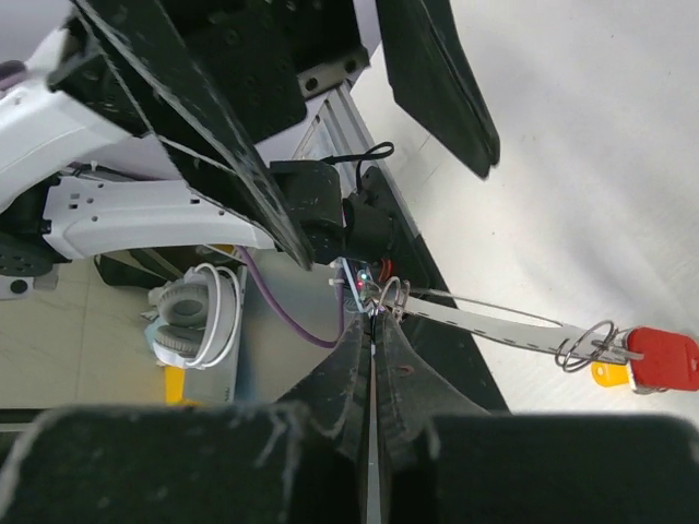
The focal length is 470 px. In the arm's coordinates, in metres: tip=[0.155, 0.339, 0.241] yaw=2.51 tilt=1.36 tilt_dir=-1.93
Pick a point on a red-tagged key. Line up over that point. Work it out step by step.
Red-tagged key: at (667, 358)
Going straight down, the gripper lands at: (657, 370)
Error right in the image ≈ 0.005 m
Error up in the image ≈ 0.006 m
Image right, in the arm's axes = (cos(yaw), sin(yaw)) = (cos(2.51), sin(2.51)) = (-0.807, 0.590)
Image up, in the arm's axes = (-sin(yaw), cos(yaw)) = (-0.590, -0.807)
Move = error right · image right + error up · image up = 0.005 · (-0.807, 0.590) + 0.006 · (-0.590, -0.807) = (-0.008, -0.002) m
Target = tip + move = (0.155, 0.339) + (-0.008, -0.002) = (0.147, 0.337) m
Distance to move = √((-0.008)² + (-0.002)²) = 0.008 m
Lined up already (within 0.02 m)? 0.008 < 0.02, so yes
